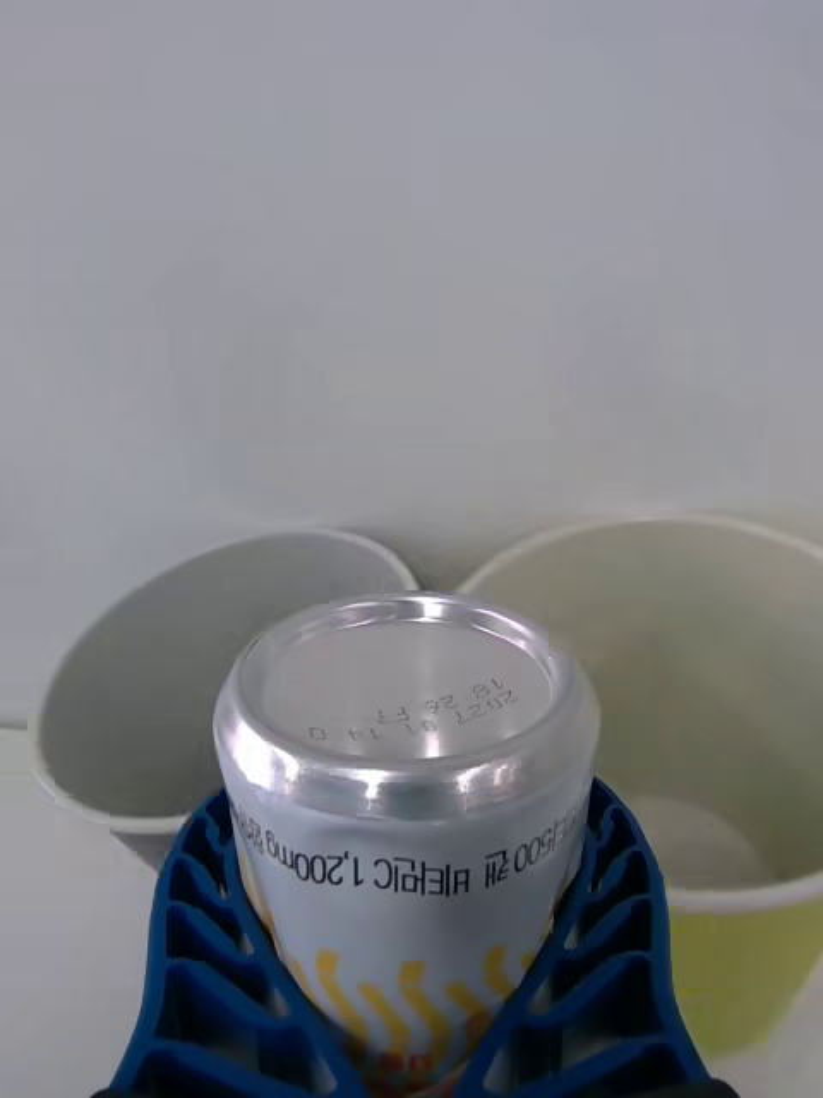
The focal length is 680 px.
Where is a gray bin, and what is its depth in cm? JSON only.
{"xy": [163, 697], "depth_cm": 40.0}
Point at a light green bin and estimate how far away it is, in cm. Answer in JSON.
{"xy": [738, 685], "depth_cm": 36.0}
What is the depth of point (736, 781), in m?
0.391
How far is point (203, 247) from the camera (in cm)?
30.9
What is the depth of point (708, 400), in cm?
30.7
